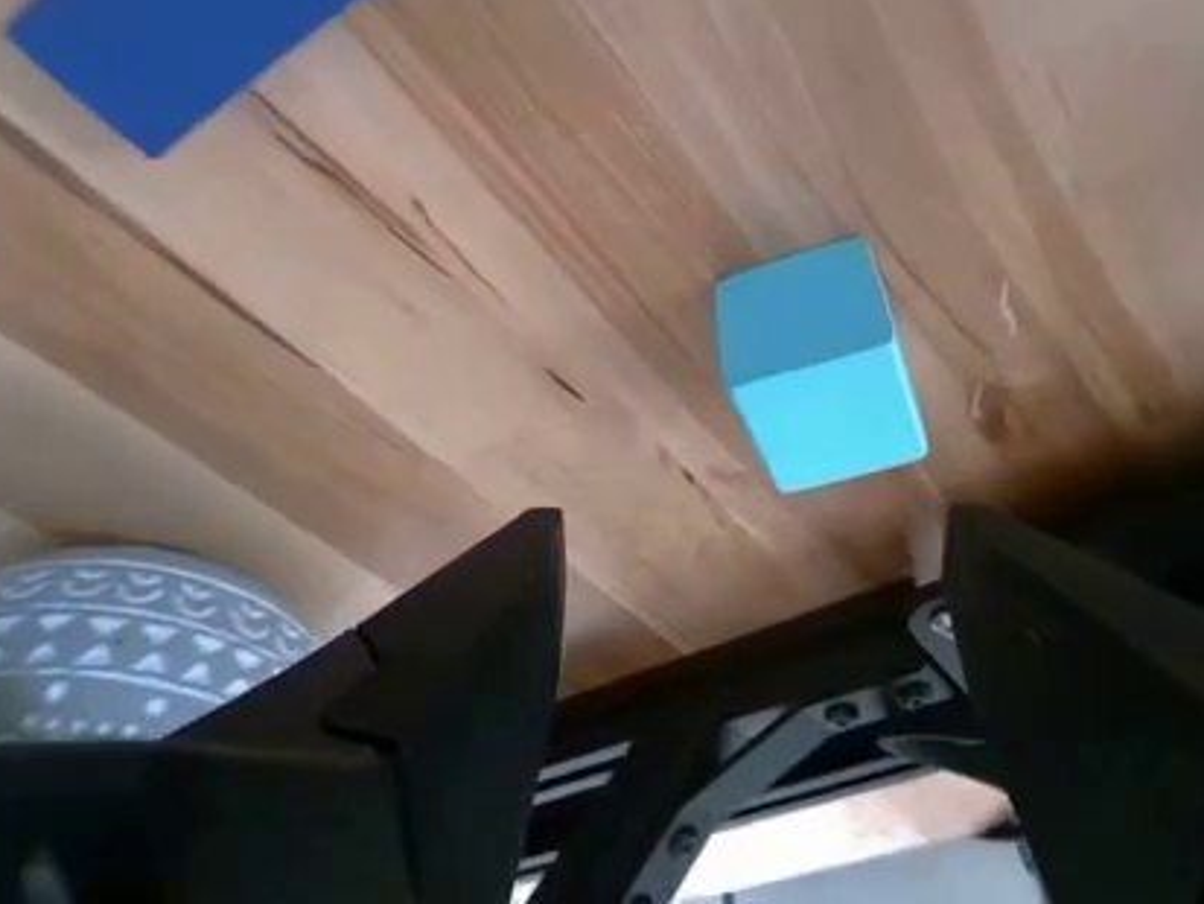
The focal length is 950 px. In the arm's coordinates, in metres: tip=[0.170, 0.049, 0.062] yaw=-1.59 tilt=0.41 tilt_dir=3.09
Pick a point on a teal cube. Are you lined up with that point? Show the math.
Teal cube: pixel (811, 354)
Spot straight below the gripper: (745, 172)
Error right in the image: about 0.010 m
Error up in the image: about -0.015 m
Image right, in the arm's axes = (cos(yaw), sin(yaw)) = (cos(-1.59), sin(-1.59)) = (-0.019, -1.000)
Image up, in the arm's axes = (-sin(yaw), cos(yaw)) = (1.000, -0.019)
Move = error right * image right + error up * image up = 0.010 * (-0.019, -1.000) + (-0.015) * (1.000, -0.019) = (-0.015, -0.010) m
Target = tip + move = (0.170, 0.049) + (-0.015, -0.010) = (0.155, 0.039) m
Distance to move = sqrt((-0.015)^2 + (-0.010)^2) = 0.018 m
Lined up (within 0.02 m)? 0.018 < 0.02, so yes
